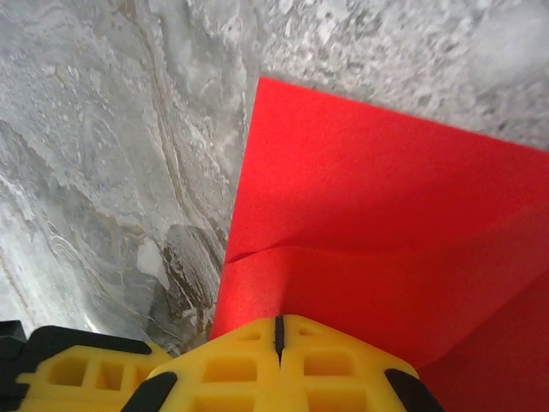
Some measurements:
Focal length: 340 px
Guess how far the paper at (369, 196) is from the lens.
It's 71 mm away.
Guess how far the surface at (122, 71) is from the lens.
It's 121 mm away.
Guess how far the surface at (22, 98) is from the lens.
It's 181 mm away.
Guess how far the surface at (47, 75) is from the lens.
It's 157 mm away.
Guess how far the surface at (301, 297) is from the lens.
It's 88 mm away.
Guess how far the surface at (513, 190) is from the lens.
It's 56 mm away.
